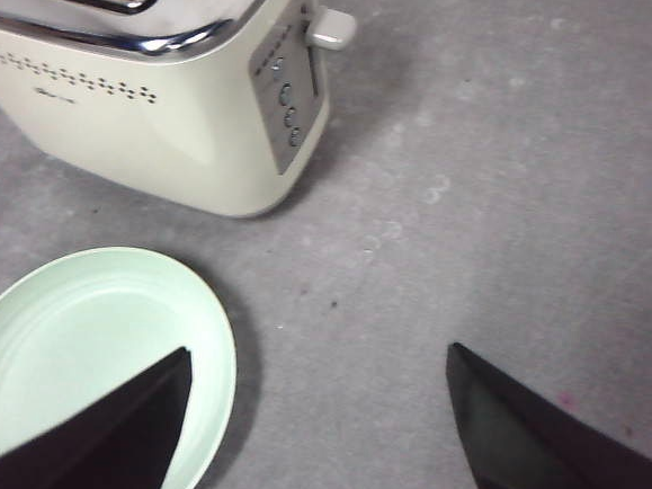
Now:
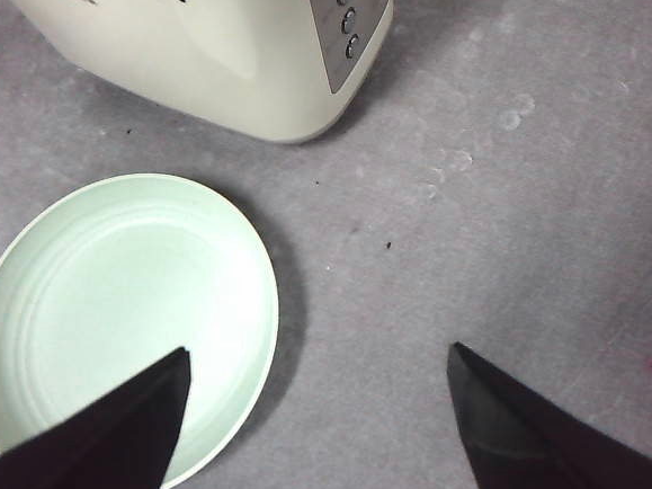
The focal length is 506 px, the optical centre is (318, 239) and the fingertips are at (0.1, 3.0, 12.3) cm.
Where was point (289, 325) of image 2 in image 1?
[246, 381]
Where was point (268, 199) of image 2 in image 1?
[225, 268]
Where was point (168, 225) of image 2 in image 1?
[131, 294]
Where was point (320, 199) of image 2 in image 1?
[272, 266]
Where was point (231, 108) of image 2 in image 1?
[191, 188]
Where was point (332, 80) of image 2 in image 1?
[279, 164]
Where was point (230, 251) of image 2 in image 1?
[190, 315]
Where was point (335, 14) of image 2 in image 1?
[278, 112]
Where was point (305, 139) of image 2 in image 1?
[257, 213]
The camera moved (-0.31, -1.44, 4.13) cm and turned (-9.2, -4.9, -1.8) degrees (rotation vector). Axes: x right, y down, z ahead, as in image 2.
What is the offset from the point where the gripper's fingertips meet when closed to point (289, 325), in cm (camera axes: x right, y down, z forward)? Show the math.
Match in image 1: (246, 381)
Lens distortion: small
With the camera's turn undone = (246, 381) rotated by (9.2, 4.9, 1.8) degrees = (288, 294)
Shift in y = 294 - 325 = -31 px
Pixels from centre = 294 - 239 = 55 px
Depth = (focal length * move down - pixels from centre * move ahead) / shift = (506 * (-1.44) - 55 * 4.13) / (-31) = (-728.64 - 227.15) / (-31) = -955.79 / (-31) = 30.8 cm
Right of the camera = (x - centre x) * depth / focal length = (289 - 318) * 30.8 / 506 = -1.8 cm
Down from the camera = (y - centre y) * depth / focal length = (325 - 239) * 30.8 / 506 = 5.2 cm
Offset = (right, down, depth) - fingertips = (-1.8, 5.2, 30.8) - (0.1, 3.0, 12.3) = (-1.9, 2.2, 18.5) cm
Between the fingers? no
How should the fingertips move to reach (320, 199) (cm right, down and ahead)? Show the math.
Match in image 1: (272, 266)
Lens distortion: small
With the camera's turn undone = (272, 266) rotated by (9.2, 4.9, 1.8) degrees = (316, 184)
Shift in y = 184 - 199 = -15 px
Pixels from centre = 184 - 239 = -55 px
Depth = (focal length * move down - pixels from centre * move ahead) / shift = (506 * (-1.44) - (-55) * 4.13) / (-15) = (-728.64 - (-227.15)) / (-15) = -501.49 / (-15) = 33.4 cm
Right of the camera = (x - centre x) * depth / focal length = (320 - 318) * 33.4 / 506 = 0.1 cm
Down from the camera = (y - centre y) * depth / focal length = (199 - 239) * 33.4 / 506 = -2.6 cm
Offset = (right, down, depth) - fingertips = (0.1, -2.6, 33.4) - (0.1, 3.0, 12.3) = (0.0, -5.6, 21.1) cm
Between the fingers? no
